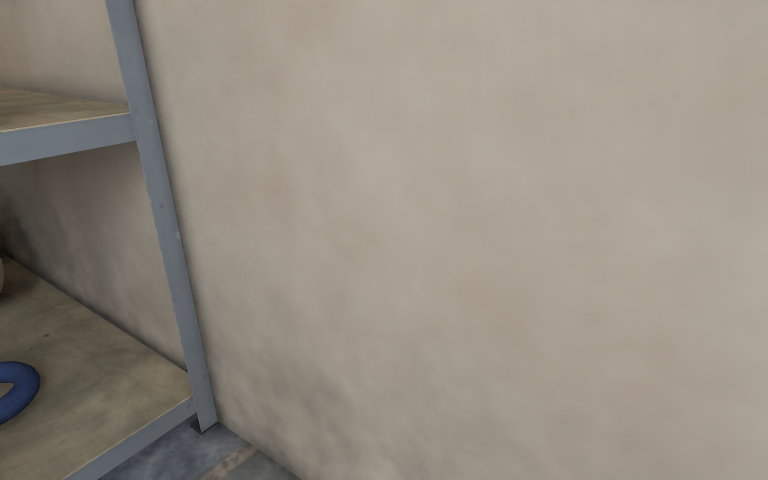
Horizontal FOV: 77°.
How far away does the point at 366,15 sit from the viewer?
18.40 inches

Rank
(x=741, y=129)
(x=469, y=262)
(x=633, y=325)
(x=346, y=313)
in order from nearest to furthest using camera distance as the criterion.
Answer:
(x=741, y=129), (x=633, y=325), (x=469, y=262), (x=346, y=313)

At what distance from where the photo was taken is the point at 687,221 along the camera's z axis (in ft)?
1.19

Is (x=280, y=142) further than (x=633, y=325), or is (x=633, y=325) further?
(x=280, y=142)

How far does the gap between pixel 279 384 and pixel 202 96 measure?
464 millimetres

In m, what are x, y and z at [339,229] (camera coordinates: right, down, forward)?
(-0.054, -0.013, 0.591)

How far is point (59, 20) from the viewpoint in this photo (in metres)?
0.83

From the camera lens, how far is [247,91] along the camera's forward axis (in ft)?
1.99

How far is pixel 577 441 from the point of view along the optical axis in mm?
488

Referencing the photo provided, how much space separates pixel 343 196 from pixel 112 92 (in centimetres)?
50.8

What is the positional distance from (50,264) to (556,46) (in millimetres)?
1418

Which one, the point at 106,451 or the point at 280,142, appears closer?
the point at 280,142

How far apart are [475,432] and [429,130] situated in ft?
1.16

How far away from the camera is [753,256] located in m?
0.34

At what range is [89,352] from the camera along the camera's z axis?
3.465ft

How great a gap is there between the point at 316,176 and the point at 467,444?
0.37 meters

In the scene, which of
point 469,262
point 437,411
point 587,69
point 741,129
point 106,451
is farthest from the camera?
point 106,451

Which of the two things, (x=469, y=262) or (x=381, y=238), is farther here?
(x=381, y=238)

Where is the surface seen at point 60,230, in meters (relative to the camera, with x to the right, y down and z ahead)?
(-0.788, -0.023, 1.177)

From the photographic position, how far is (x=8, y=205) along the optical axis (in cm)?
136.0

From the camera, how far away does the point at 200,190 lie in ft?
2.45

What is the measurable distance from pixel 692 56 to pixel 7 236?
5.835ft

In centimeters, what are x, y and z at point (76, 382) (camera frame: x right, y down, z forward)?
(-61.5, 28.5, 96.6)
